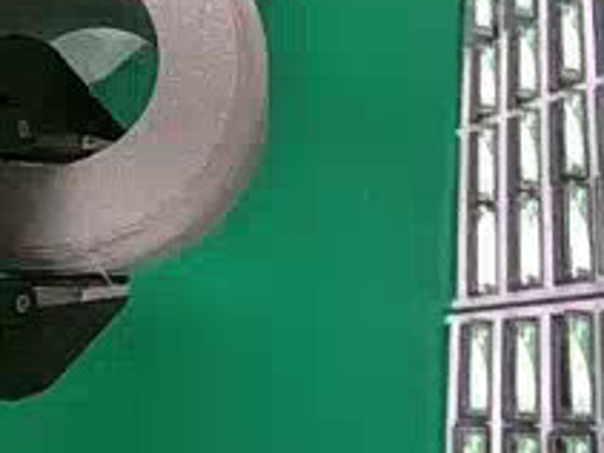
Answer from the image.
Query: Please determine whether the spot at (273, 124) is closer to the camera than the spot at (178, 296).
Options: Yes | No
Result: No
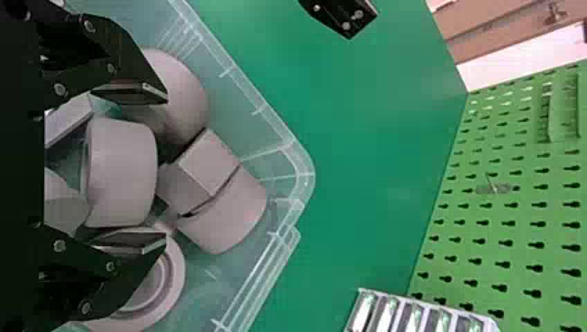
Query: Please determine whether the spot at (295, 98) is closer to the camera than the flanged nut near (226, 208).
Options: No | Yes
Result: No
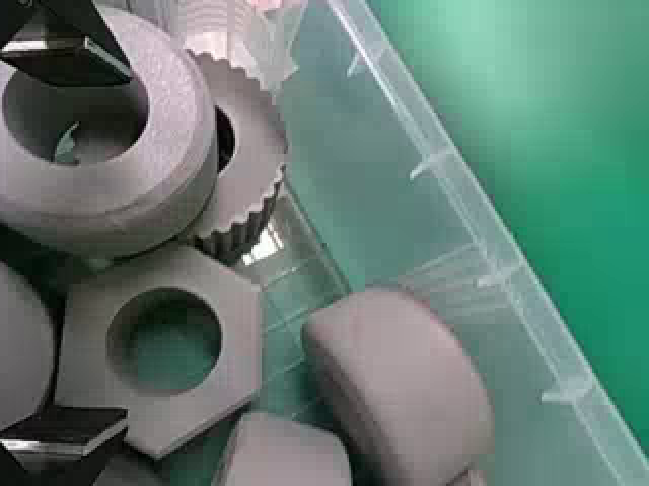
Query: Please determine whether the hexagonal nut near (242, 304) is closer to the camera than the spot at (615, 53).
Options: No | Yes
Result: Yes
